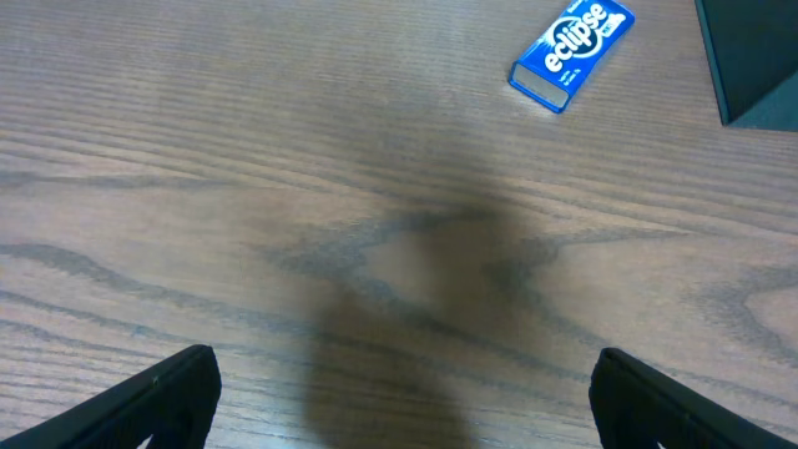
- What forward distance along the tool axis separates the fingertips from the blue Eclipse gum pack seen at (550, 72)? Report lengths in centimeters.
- Approximately 17.0 cm.
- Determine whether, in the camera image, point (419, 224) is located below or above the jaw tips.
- In the camera image, point (419, 224) is above the jaw tips.
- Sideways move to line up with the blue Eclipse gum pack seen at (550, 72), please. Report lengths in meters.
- Probably 0.083 m to the right.
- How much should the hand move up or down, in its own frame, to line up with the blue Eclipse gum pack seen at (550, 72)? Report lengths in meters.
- Shift 0.050 m up.
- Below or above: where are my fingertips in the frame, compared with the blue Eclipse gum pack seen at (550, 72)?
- In the frame, the fingertips are below the blue Eclipse gum pack seen at (550, 72).
